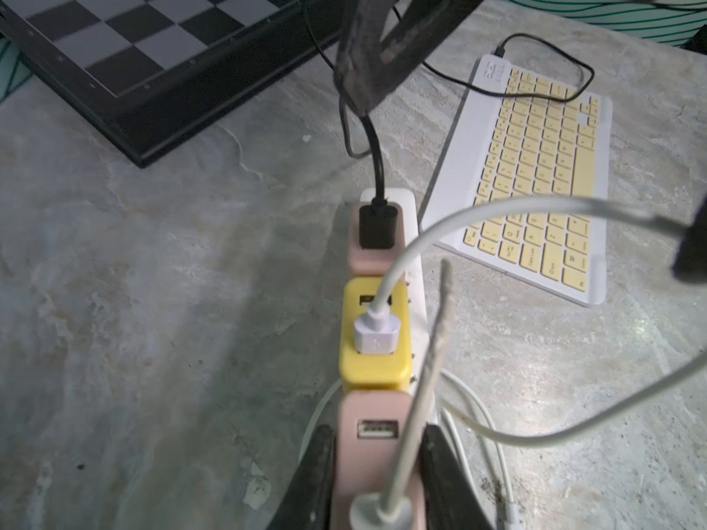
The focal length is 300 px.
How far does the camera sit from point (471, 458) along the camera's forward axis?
0.17 metres

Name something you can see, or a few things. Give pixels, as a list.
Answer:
- yellow adapter (371, 366)

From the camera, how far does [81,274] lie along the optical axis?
21.3 cm

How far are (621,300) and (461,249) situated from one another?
0.13 m

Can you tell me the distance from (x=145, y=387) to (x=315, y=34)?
32.3 centimetres

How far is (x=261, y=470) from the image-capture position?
0.17 meters

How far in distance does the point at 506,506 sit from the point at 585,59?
449 millimetres

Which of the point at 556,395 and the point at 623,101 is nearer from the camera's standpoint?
the point at 556,395

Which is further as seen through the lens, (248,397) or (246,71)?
(246,71)

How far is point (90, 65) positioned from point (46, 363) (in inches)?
7.93

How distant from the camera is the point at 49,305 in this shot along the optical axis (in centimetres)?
20.4

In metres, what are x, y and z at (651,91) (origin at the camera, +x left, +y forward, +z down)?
(-0.349, 0.327, -0.191)

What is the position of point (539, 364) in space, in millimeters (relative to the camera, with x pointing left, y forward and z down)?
(-128, 194, 64)

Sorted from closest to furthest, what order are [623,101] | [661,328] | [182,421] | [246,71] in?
1. [182,421]
2. [661,328]
3. [246,71]
4. [623,101]

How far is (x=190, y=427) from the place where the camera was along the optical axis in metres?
0.18

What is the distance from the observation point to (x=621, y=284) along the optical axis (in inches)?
8.74

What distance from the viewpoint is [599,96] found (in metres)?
0.31

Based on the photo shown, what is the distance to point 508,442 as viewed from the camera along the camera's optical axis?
0.574 ft
